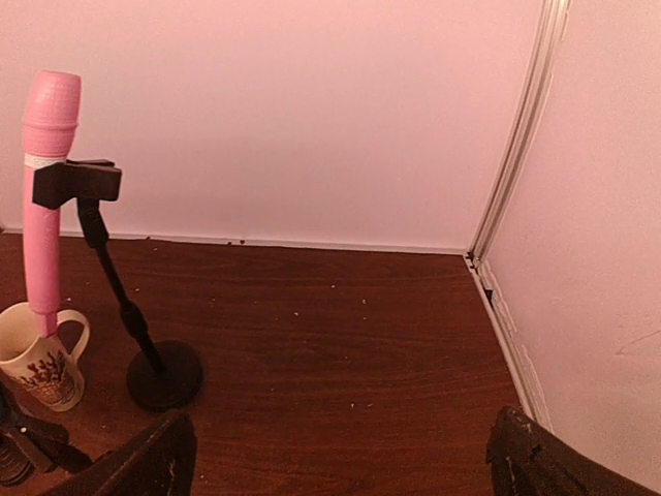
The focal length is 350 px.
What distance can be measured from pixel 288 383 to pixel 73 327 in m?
0.37

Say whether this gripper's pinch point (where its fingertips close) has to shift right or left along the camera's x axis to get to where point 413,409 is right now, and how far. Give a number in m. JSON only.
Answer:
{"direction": "right", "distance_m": 0.101}

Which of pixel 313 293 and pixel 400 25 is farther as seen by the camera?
pixel 313 293

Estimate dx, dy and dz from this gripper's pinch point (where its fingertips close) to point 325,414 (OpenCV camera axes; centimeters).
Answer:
(-1.4, 16.0, 31.8)

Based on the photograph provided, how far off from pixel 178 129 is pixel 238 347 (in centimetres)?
37.6

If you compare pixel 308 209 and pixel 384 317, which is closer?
pixel 384 317

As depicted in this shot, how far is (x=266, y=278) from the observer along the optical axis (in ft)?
1.95

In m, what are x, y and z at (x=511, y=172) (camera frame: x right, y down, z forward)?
(0.330, -0.138, 0.593)

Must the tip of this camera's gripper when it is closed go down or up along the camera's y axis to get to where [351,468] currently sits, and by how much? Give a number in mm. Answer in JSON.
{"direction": "down", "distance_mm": 207}

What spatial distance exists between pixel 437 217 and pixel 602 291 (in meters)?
0.36

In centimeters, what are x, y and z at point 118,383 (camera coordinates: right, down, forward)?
(-30.3, 19.3, 39.7)

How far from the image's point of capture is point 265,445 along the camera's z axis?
368mm

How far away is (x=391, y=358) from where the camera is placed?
48.8cm

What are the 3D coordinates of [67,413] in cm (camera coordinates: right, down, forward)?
(-36.6, 22.9, 34.2)

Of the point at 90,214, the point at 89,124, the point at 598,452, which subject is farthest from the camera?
the point at 89,124

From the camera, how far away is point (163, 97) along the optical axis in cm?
50.4

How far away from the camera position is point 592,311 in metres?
0.39

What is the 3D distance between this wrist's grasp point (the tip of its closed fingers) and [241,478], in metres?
0.34

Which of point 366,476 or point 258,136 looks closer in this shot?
point 366,476

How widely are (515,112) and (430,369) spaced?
46.3cm

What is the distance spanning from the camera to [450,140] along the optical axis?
57.6cm

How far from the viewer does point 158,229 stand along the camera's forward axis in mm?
657

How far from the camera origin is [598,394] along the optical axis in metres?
0.35

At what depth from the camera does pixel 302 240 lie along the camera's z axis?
27.07 inches

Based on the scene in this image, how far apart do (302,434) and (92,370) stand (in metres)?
0.32

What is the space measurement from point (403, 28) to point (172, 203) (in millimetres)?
515

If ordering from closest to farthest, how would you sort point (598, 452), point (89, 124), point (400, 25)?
point (598, 452)
point (400, 25)
point (89, 124)
